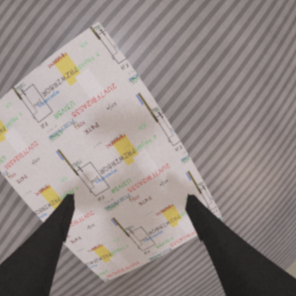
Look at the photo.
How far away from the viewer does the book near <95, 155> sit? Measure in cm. That's 20.4 cm.
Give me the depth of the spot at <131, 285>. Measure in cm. It's about 28.2 cm away.
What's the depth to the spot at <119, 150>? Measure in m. Around 0.206 m.
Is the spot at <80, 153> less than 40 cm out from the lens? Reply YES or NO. YES
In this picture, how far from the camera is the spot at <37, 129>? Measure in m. The spot at <37, 129> sits about 0.189 m away.
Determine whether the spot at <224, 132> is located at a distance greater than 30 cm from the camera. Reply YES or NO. NO
